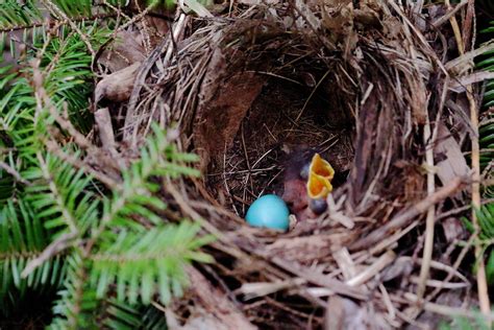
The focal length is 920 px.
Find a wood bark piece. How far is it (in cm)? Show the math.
Pixel: (450, 156)
Endpoints: (441, 123), (453, 178)
Apparent size = √((453 − 441)² + (178 − 123)²) = 56 px
Actual size ≈ 2.8 cm
Distance = focal length × actual size ÷ apparent size = 920 × 2.8 ÷ 56 = 46.0 cm
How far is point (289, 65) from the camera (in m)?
0.546
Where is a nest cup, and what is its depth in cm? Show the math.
Pixel: (272, 115)
Endpoints: (216, 198), (314, 44)
Apparent size = √((314 − 216)² + (198 − 44)²) = 183 px
Actual size ≈ 11.2 cm
Distance = focal length × actual size ÷ apparent size = 920 × 11.2 ÷ 183 = 56.3 cm
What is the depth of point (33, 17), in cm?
50.7
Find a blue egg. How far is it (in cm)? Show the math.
Pixel: (269, 213)
Endpoints: (247, 211), (289, 214)
Apparent size = √((289 − 247)² + (214 − 211)²) = 42 px
Actual size ≈ 2.3 cm
Distance = focal length × actual size ÷ apparent size = 920 × 2.3 ÷ 42 = 50.4 cm
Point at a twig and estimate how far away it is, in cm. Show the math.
Pixel: (429, 214)
Endpoints: (419, 300), (427, 116)
Apparent size = √((427 − 419)² + (300 − 116)²) = 184 px
Actual size ≈ 8.6 cm
Distance = focal length × actual size ÷ apparent size = 920 × 8.6 ÷ 184 = 43.0 cm
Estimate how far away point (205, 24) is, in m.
0.533
